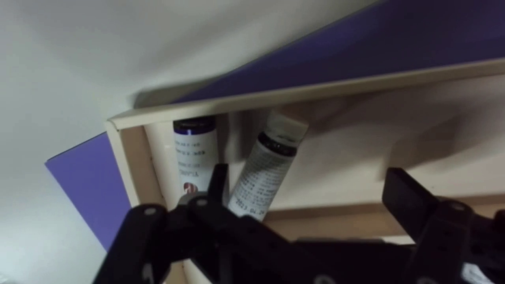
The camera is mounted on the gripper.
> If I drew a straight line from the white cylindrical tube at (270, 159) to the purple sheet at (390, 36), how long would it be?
89 mm
